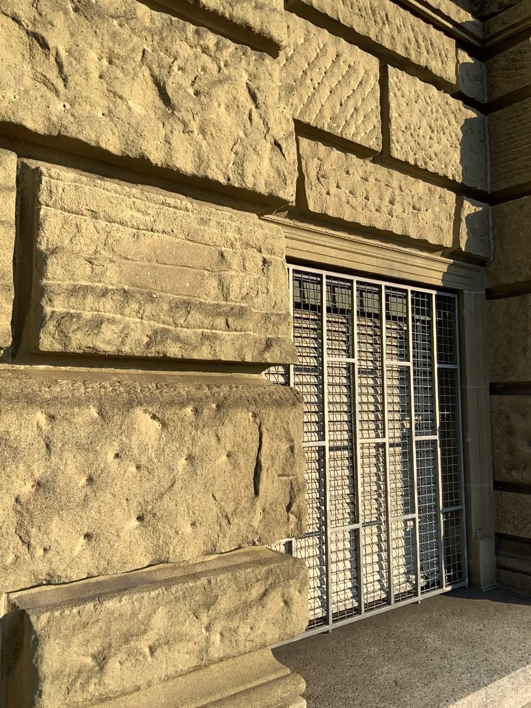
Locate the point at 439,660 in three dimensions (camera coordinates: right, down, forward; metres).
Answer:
(0.63, 1.13, 2.11)

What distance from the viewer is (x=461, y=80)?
3115 mm

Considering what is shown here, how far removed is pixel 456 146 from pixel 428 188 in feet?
1.35

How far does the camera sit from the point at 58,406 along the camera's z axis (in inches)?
51.4

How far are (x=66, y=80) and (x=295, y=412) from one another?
1065 mm

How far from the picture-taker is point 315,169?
240 cm

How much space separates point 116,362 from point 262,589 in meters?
0.72

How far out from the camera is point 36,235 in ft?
4.41

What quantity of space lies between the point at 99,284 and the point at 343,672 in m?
1.55

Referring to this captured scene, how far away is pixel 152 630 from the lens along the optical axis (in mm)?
1374

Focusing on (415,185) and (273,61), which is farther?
(415,185)

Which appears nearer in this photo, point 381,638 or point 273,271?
point 273,271

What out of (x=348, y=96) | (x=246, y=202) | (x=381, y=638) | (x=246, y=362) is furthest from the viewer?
(x=348, y=96)

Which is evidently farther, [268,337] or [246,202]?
[246,202]

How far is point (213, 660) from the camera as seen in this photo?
1.51 m

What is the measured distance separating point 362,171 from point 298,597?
1.77 meters

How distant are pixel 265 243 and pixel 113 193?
496 mm

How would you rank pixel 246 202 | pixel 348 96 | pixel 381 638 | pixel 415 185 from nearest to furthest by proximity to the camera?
pixel 246 202, pixel 381 638, pixel 348 96, pixel 415 185

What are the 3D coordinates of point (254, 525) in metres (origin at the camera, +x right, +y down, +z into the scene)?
(-0.03, 0.48, 1.58)

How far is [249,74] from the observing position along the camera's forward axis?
1.76 metres

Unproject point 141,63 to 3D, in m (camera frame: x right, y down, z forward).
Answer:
(-0.32, -0.73, 1.53)

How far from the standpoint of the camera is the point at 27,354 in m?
1.35

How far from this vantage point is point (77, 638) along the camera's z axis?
128 centimetres
